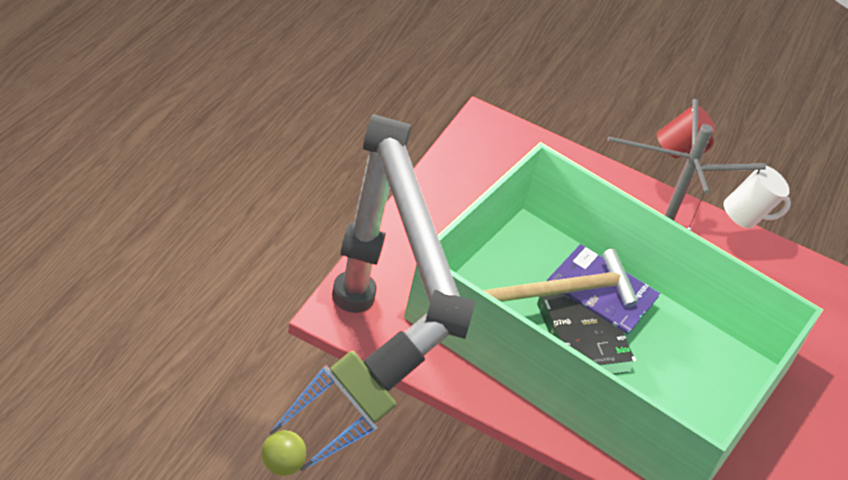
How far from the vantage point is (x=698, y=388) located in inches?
92.86

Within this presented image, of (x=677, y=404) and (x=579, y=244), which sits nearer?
(x=677, y=404)

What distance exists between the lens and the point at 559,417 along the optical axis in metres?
2.25

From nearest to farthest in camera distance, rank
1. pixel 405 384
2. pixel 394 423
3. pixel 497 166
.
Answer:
pixel 405 384
pixel 497 166
pixel 394 423

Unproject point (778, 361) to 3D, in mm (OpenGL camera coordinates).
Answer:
(654, -224, -2423)

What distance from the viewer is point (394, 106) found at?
12.404 feet

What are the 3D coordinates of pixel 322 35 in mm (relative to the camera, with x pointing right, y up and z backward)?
(-305, 615, -3952)

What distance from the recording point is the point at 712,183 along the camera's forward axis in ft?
12.38

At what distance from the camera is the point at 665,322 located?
2.46 metres

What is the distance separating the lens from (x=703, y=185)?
2355 mm

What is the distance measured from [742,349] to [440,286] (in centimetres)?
74.1

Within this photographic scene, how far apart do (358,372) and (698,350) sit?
76.7cm

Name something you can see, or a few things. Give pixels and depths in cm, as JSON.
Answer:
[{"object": "mug", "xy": [683, 132], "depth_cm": 249.5}, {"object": "ball", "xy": [283, 453], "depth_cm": 192.7}]

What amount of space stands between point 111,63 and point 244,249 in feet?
2.58

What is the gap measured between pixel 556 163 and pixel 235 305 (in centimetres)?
103.3

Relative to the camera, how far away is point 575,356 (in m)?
2.15

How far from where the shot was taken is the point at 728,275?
2.38 metres

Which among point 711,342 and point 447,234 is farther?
point 711,342
